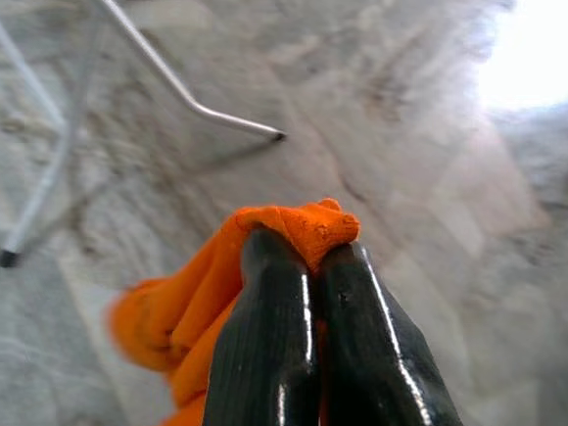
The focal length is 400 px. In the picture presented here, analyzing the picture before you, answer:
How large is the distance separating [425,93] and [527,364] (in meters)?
0.701

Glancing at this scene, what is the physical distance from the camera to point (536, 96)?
117.7 centimetres

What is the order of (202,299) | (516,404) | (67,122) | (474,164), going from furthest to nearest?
1. (474,164)
2. (516,404)
3. (67,122)
4. (202,299)

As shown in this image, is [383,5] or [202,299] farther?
[383,5]

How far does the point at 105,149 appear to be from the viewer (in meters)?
0.836

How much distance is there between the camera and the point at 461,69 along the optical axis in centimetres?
116.0

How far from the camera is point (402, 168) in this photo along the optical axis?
951 millimetres

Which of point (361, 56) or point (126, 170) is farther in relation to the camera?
point (361, 56)

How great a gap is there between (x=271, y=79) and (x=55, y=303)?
0.682 meters

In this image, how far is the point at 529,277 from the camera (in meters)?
0.901

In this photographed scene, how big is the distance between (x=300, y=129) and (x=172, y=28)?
16.43 inches

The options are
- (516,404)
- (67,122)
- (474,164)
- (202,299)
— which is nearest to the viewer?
(202,299)

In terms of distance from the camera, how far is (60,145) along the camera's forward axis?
0.666 m

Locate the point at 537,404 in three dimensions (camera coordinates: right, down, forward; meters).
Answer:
(0.520, 0.394, 0.811)

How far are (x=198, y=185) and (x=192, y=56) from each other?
0.350m

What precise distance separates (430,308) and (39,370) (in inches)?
28.95

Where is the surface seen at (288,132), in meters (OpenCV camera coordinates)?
(0.010, -0.186, 0.929)

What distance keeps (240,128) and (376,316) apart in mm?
814

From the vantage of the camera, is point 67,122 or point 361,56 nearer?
point 67,122

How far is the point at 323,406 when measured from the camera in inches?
2.43

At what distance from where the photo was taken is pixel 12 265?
0.701m

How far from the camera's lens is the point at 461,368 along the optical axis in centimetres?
80.2

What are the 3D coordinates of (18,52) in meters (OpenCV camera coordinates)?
(-0.591, -0.357, 0.876)
